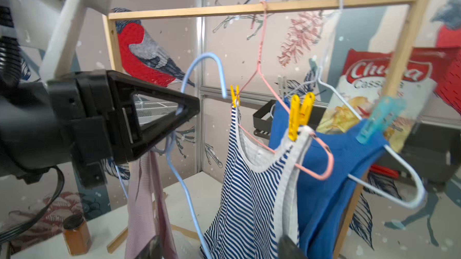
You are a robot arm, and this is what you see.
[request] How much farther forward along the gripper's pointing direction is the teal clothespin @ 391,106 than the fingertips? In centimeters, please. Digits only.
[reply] 12.6
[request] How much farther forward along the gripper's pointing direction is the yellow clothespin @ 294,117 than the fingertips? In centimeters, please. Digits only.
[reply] 13.9
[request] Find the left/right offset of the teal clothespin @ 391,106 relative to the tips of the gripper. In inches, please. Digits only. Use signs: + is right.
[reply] 7.3
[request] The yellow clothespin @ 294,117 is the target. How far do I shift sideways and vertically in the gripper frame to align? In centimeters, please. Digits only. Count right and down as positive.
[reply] (8.9, -2.1)
